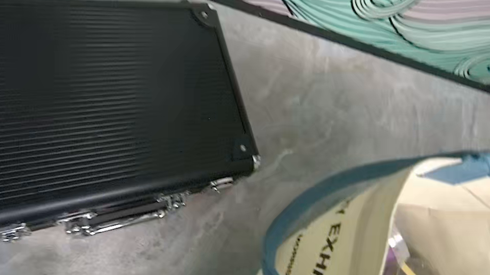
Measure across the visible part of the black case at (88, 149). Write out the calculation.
True span ≈ 22.1 cm
Edges: (76, 0), (95, 233)
Span in pixels = √((95 − 76)² + (233 − 0)²) = 234 px
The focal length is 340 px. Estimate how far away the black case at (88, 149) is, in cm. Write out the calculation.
Depth = focal length × true span / span in pixels = 340 × 22.1 / 234 = 32.1 cm
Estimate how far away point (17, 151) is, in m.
0.29
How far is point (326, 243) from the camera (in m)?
0.24
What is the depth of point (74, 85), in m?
0.32
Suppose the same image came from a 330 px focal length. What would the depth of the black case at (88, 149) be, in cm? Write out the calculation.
Depth = focal length × true span / span in pixels = 330 × 22.1 / 234 = 31.2 cm
